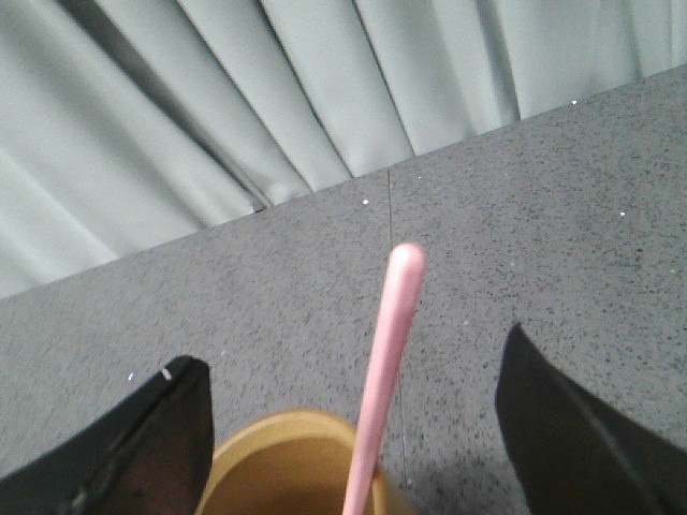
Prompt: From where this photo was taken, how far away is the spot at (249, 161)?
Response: 21.9 inches

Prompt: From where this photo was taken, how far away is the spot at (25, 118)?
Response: 21.0 inches

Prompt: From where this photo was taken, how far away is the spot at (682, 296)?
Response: 12.6 inches

